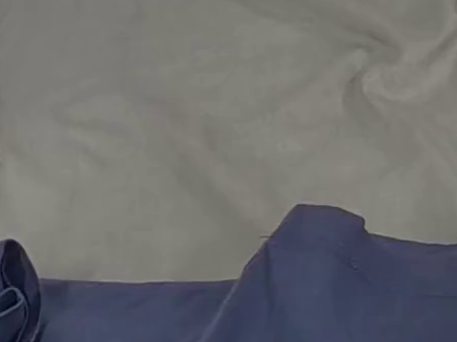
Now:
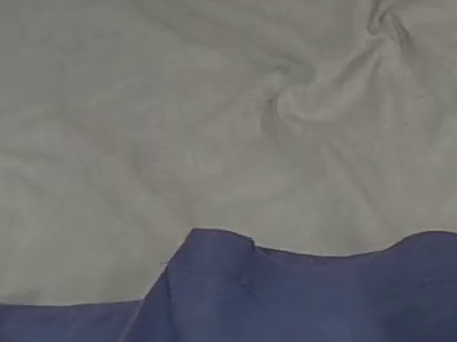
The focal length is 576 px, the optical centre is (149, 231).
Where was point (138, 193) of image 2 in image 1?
[214, 169]
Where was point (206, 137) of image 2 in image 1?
[286, 114]
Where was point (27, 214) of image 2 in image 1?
[91, 188]
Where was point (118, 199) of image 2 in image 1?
[192, 175]
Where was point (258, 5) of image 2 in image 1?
out of view
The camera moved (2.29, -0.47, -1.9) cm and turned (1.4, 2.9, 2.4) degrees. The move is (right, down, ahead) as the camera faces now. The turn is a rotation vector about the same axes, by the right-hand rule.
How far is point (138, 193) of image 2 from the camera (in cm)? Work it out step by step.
Match in image 1: (214, 169)
Lens distortion: small
Corrected for the turn = (214, 169) rotated by (-1.4, -2.9, -2.4) degrees = (182, 181)
Parallax in x = 182 - 138 = 44 px
Pixels from centre = 182 - 149 = 33 px
Depth = (focal length * move right - pixels from centre * move ahead) / parallax = (576 * 2.29 - 33 * (-1.9)) / 44 = (1319.04 - (-62.7)) / 44 = 1381.74 / 44 = 31.4 cm
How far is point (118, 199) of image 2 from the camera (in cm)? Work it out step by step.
Match in image 1: (192, 175)
Lens distortion: small
Corrected for the turn = (192, 175) rotated by (-1.4, -2.9, -2.4) degrees = (161, 188)
Parallax in x = 161 - 118 = 43 px
Pixels from centre = 161 - 149 = 12 px
Depth = (focal length * move right - pixels from centre * move ahead) / parallax = (576 * 2.29 - 12 * (-1.9)) / 43 = (1319.04 - (-22.8)) / 43 = 1341.84 / 43 = 31.2 cm
